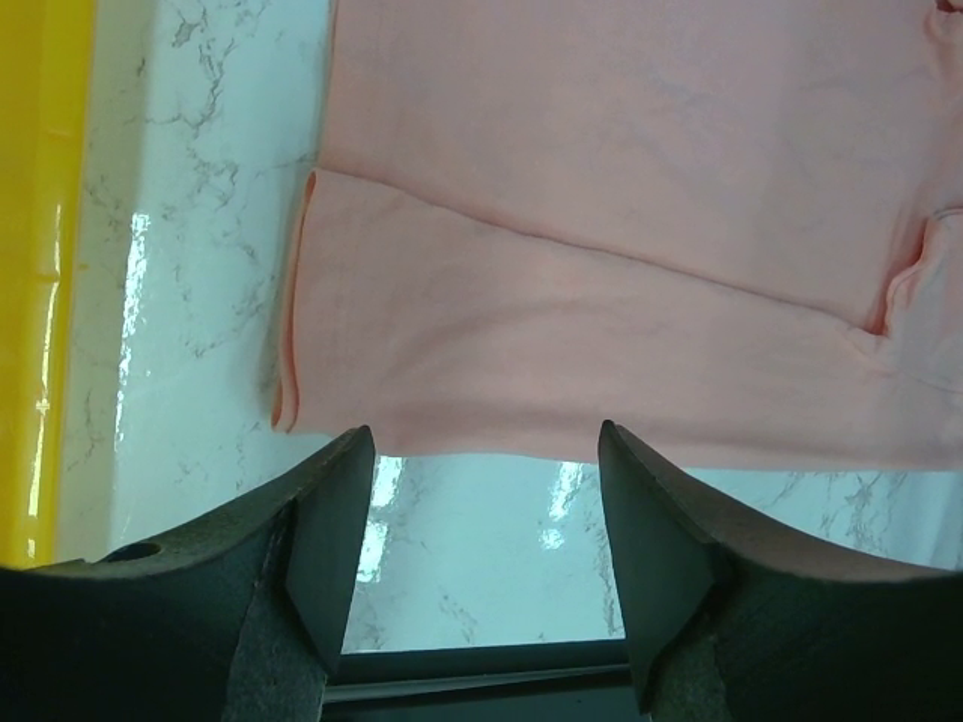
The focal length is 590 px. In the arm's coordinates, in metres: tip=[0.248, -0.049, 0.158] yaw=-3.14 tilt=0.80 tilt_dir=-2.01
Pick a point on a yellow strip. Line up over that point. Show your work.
Yellow strip: pixel (45, 33)
Where the gripper would land: (361, 354)
Offset right in the picture ≈ -0.111 m
Offset up in the picture ≈ 0.125 m
Picture right, in the arm's axes = (cos(yaw), sin(yaw)) = (cos(-3.14), sin(-3.14)) = (-1.000, -0.002)
Picture up, in the arm's axes = (-sin(yaw), cos(yaw)) = (0.002, -1.000)
Move = offset right × picture right + offset up × picture up = -0.111 × (-1.000, -0.002) + 0.125 × (0.002, -1.000) = (0.111, -0.125) m
Target = tip + move = (0.248, -0.049) + (0.111, -0.125) = (0.359, -0.174) m
Distance to move = √(0.111² + (-0.125)²) = 0.167 m
Lined up before moving (within 0.02 m)? 0.167 ≥ 0.02, so no
